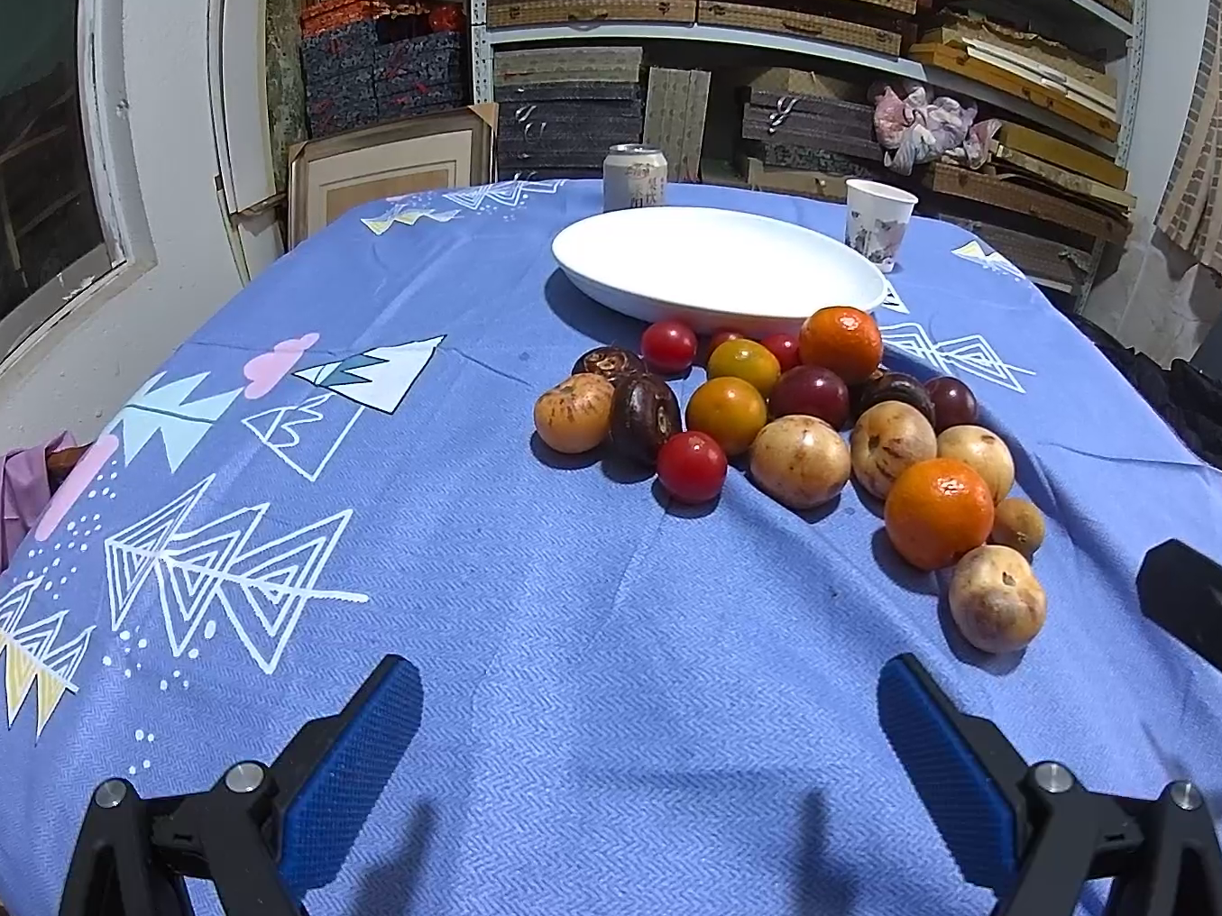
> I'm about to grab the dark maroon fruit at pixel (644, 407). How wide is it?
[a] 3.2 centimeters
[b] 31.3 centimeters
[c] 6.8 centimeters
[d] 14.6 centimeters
a
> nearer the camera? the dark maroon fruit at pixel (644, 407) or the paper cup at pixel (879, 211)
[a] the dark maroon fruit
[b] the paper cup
a
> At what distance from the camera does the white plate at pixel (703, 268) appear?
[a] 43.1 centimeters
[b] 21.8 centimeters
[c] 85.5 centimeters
a
